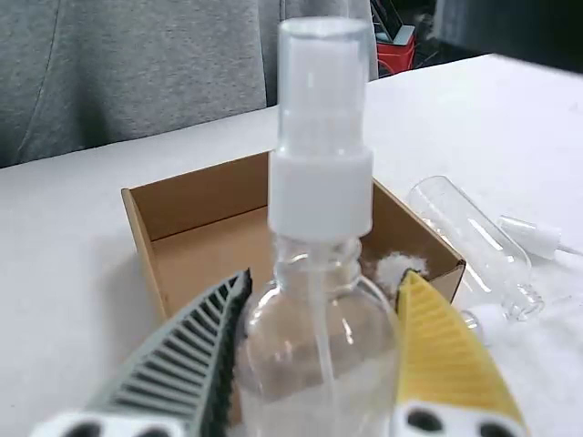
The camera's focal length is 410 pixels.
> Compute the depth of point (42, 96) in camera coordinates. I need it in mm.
That's 386 millimetres.
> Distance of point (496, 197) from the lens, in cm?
34.1 centimetres or so.
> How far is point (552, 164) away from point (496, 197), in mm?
My estimate is 80 millimetres.
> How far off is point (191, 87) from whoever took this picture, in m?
0.428 metres or so.
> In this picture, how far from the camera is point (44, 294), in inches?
That's 11.7 inches.
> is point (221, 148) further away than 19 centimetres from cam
Yep.
